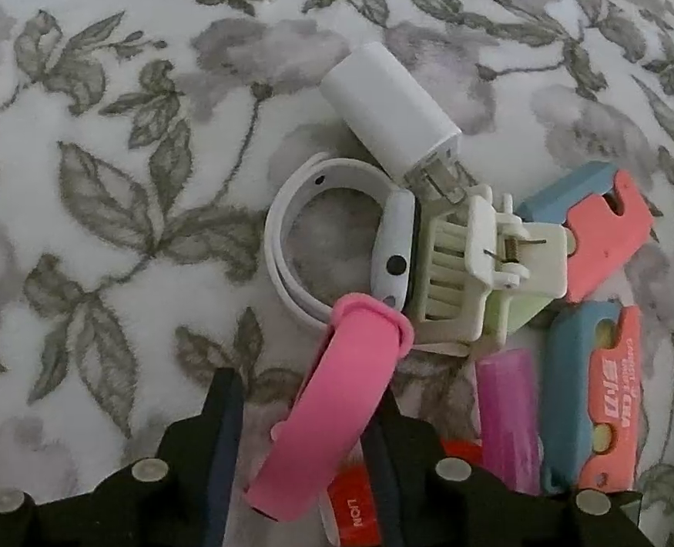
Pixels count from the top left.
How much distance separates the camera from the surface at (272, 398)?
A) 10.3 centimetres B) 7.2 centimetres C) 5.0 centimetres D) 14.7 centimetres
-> D
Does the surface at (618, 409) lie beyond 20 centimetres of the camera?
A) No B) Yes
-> A
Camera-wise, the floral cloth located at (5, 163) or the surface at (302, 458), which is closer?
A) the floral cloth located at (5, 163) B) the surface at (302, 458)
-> B
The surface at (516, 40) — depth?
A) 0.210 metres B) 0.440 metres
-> A
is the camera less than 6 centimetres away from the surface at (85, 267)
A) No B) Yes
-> A
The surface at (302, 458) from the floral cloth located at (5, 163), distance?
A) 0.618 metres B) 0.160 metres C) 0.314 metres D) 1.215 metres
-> B
